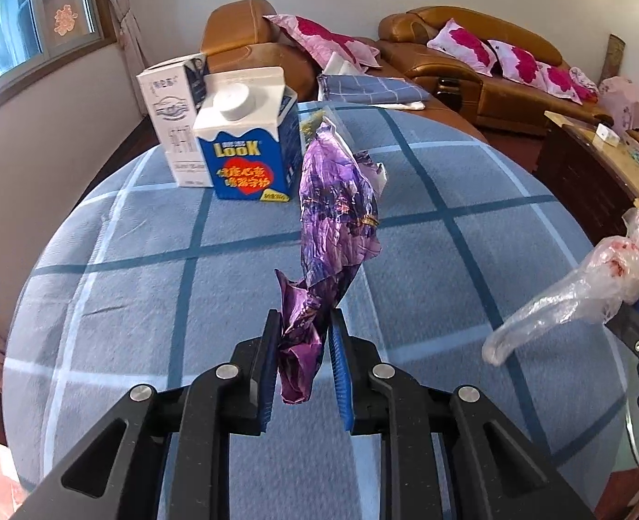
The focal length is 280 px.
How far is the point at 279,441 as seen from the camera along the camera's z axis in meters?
0.127

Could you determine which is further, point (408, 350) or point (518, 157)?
point (518, 157)

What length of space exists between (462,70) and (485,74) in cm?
31.7

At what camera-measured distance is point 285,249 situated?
0.210 metres

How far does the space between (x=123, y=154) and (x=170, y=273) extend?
6.424ft

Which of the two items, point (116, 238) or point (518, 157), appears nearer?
point (116, 238)

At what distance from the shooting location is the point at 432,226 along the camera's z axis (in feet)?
0.711

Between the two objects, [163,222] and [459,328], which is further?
[163,222]

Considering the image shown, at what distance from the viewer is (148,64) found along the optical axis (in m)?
1.556

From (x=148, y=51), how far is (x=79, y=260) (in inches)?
94.96

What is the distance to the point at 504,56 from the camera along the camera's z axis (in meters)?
1.409

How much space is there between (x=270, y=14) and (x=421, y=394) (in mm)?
1495

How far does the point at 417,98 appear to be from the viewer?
841 mm

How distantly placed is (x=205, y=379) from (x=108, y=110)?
85.79 inches

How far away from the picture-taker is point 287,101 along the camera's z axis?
0.671 feet

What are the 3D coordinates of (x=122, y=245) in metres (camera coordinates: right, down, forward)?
(-0.181, -0.012, 0.217)

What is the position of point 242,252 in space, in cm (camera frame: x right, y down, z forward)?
(-5.8, -0.5, 21.0)

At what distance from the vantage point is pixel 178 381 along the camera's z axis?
0.147 meters

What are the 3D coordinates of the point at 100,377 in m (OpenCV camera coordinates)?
(-0.150, 0.084, 0.141)

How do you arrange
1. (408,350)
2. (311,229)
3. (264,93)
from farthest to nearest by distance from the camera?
1. (264,93)
2. (408,350)
3. (311,229)

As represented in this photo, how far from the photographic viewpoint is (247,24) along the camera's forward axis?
85.7cm

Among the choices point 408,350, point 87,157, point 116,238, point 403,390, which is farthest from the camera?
point 87,157

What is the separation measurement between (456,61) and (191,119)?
1862 mm
